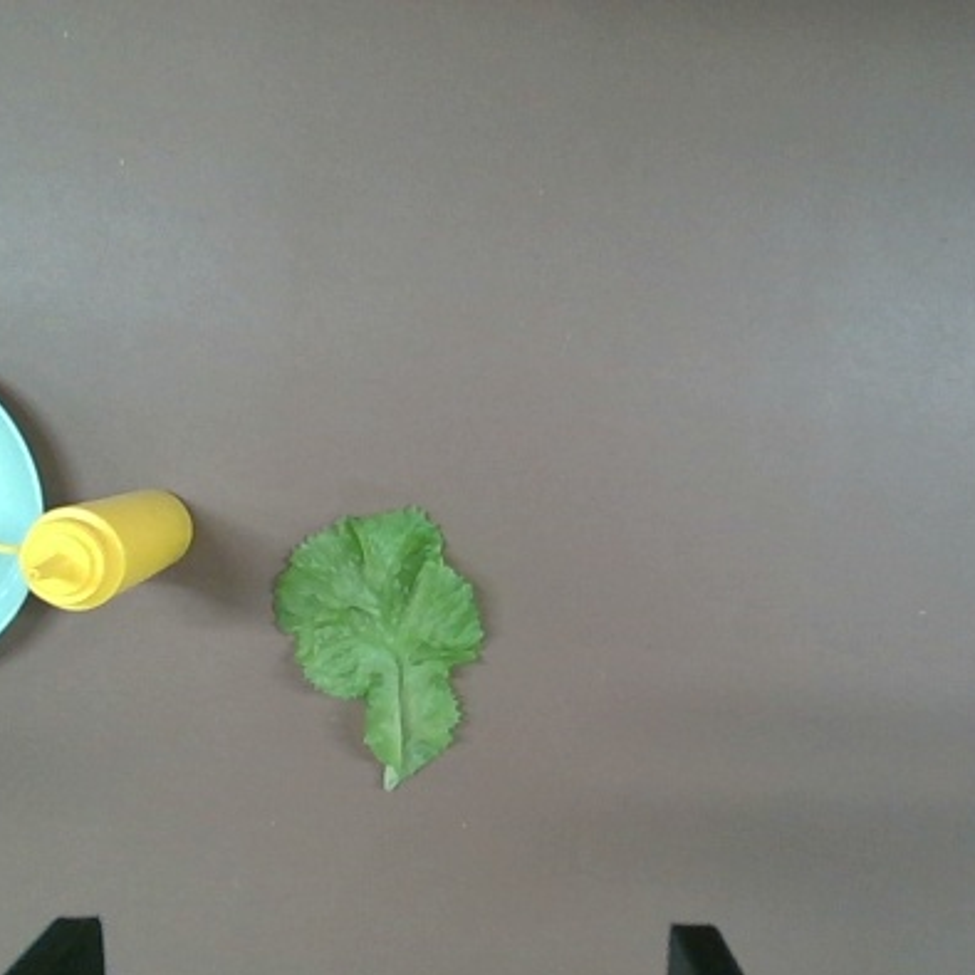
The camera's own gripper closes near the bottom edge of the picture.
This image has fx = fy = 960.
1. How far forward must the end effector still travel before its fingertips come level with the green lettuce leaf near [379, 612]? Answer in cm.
Around 41.3 centimeters.
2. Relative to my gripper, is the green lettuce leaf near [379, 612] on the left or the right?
Left.
